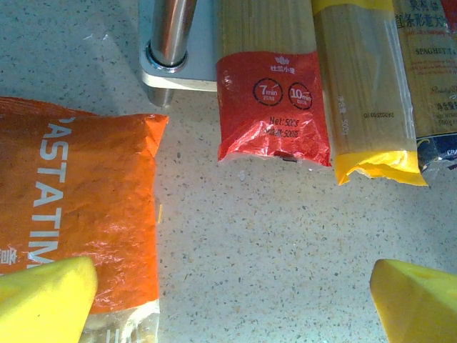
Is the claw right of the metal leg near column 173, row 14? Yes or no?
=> yes
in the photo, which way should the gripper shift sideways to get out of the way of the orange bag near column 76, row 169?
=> right
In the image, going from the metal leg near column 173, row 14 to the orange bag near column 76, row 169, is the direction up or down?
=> down
